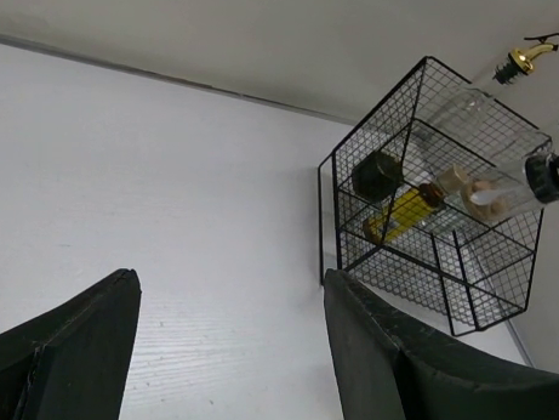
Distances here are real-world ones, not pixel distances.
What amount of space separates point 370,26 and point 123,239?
0.51 m

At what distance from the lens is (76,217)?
0.48m

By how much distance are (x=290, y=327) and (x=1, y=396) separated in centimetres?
50.4

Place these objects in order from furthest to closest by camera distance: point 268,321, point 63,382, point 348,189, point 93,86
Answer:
point 348,189, point 93,86, point 268,321, point 63,382

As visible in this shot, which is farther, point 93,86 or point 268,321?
point 93,86

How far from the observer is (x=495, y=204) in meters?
0.59

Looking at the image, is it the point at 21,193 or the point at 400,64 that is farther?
the point at 400,64

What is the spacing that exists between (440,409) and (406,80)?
619 mm

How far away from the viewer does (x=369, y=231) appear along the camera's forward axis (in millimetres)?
671

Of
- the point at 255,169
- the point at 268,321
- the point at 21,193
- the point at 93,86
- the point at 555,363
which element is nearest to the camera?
the point at 21,193

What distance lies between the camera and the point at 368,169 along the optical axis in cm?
69.5

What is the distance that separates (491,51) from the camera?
912 mm

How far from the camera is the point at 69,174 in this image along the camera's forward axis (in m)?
0.50

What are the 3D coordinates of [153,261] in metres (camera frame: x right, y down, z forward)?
(-0.135, 0.055, 0.499)

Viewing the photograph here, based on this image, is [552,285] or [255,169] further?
[552,285]

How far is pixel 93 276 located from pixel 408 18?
24.18 inches

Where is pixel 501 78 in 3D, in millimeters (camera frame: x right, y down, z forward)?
(261, -155, 579)

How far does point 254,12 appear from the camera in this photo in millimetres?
661

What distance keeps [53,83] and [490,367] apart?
0.60 m

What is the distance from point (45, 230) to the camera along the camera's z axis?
45.0cm

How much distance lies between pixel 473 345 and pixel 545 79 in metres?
0.51

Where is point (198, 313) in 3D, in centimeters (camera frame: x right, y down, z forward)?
(-8.6, 11.0, 49.4)

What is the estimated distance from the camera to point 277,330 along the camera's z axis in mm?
539
